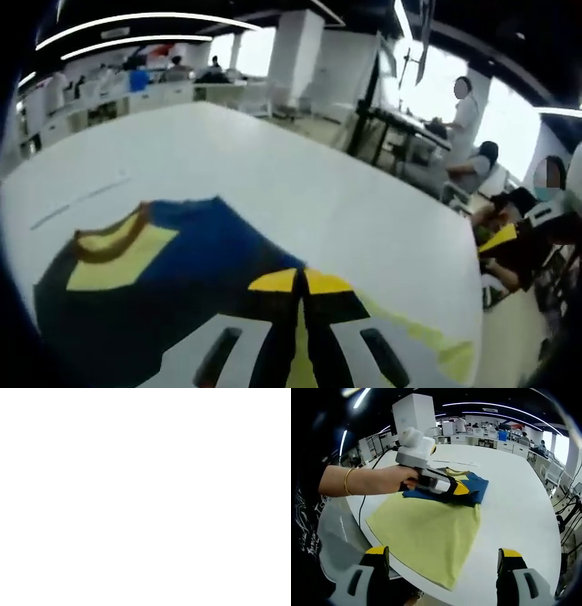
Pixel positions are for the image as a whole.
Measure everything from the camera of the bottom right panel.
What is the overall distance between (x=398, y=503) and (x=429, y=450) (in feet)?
0.78

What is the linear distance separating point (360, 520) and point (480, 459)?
2.500ft

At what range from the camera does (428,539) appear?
21.8 cm

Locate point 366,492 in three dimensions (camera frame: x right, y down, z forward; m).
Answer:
(-0.151, -0.024, 0.150)

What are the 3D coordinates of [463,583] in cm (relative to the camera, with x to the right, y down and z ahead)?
(4.4, 15.6, 13.5)

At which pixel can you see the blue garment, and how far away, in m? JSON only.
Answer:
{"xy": [472, 485], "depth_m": 0.336}

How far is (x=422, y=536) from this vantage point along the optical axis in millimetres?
225

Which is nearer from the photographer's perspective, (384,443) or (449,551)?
(449,551)

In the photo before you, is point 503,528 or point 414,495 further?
point 414,495

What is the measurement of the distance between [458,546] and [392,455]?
4.619ft

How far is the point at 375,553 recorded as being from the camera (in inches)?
2.92

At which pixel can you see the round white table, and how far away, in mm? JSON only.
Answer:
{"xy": [518, 510], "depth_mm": 237}

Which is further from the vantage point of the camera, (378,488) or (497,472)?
(497,472)

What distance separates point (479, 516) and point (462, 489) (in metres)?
0.09

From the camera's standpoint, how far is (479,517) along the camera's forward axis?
24.4cm

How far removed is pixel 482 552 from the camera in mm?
178

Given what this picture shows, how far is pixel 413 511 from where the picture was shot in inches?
11.40

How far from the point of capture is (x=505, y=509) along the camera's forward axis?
25.1cm

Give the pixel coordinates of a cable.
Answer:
[360, 510]

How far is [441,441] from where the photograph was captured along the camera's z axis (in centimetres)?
275.0

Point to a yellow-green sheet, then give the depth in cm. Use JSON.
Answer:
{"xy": [427, 532], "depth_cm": 23.1}
